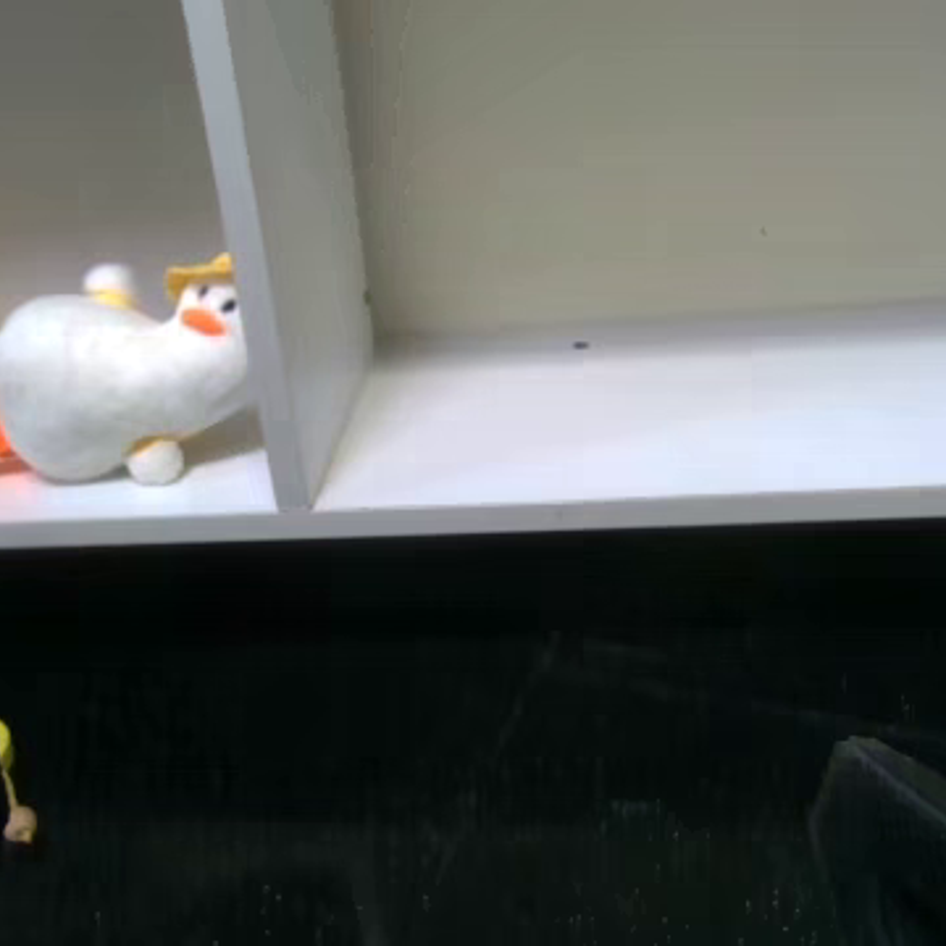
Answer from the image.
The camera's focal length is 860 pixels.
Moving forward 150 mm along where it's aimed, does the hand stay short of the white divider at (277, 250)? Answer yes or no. Yes.
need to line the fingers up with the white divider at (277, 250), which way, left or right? Left.
